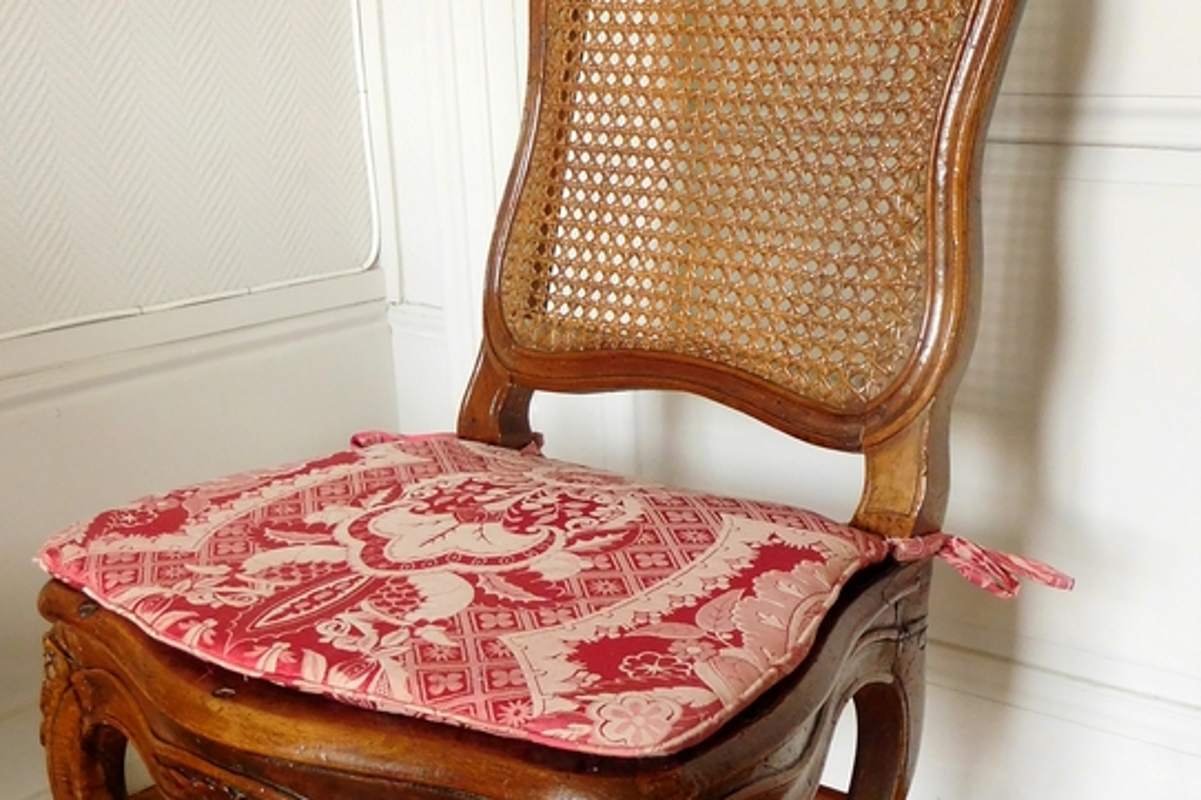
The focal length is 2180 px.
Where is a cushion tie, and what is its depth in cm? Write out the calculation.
Position in the image: (980, 563)
Edge pixels: (889, 541), (1071, 586)
Size in the image = √((1071 - 889)² + (586 - 541)²) = 187 px
True size ≈ 13.4 cm
Depth = focal length × true size / size in the image = 2180 × 13.4 / 187 = 156.2 cm
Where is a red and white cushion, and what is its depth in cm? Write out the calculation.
Position in the image: (484, 586)
Edge pixels: (40, 559), (1051, 577)
Size in the image = √((1051 - 40)² + (577 - 559)²) = 1011 px
True size ≈ 66.0 cm
Depth = focal length × true size / size in the image = 2180 × 66.0 / 1011 = 142.3 cm
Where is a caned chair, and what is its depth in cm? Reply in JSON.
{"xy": [561, 586], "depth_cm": 140.6}
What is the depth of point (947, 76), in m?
1.505
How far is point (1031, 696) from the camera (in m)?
1.927
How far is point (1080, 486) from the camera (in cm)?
184.1
